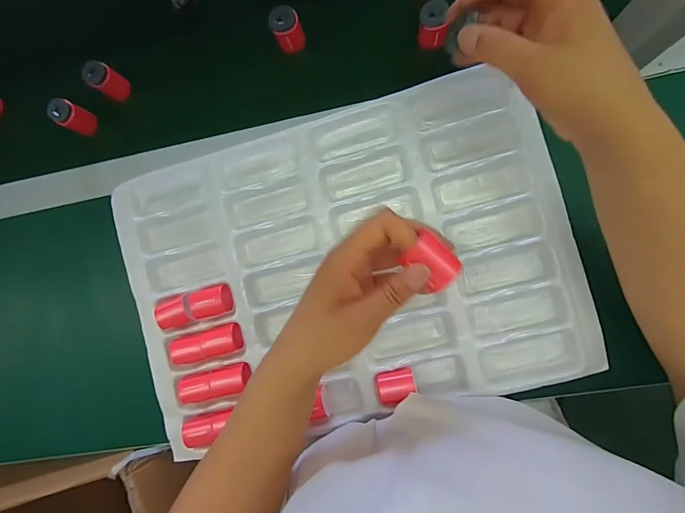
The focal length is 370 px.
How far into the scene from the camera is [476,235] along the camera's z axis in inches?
15.36

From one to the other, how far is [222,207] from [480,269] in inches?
11.09

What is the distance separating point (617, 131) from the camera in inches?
9.31

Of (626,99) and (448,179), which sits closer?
(626,99)

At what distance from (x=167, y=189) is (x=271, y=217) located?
12.2cm

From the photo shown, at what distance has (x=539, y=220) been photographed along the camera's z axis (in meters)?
0.363

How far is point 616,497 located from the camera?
21.6 cm

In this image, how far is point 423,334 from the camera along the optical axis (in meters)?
0.389

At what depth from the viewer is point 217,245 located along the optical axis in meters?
0.405

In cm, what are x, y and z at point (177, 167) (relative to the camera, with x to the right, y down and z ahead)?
(-18.0, -9.7, 40.4)

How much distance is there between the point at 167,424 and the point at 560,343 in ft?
1.381

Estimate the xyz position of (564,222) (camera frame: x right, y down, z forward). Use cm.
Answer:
(21.3, -3.3, 35.4)

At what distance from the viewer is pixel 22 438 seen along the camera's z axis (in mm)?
518

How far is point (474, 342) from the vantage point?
366 millimetres

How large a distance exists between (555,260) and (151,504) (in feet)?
1.611

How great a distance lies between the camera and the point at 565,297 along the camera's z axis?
35.8 cm

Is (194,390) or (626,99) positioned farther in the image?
(194,390)

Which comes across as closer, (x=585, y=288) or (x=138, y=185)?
(x=585, y=288)

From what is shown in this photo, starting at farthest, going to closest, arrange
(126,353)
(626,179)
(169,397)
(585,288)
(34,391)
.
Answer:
(126,353), (34,391), (169,397), (585,288), (626,179)

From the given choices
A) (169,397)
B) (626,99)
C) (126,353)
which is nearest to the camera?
(626,99)

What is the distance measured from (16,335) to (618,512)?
65.0 cm

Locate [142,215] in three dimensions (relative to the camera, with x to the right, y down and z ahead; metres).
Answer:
(-0.227, -0.047, 0.419)

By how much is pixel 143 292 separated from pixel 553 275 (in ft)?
1.425
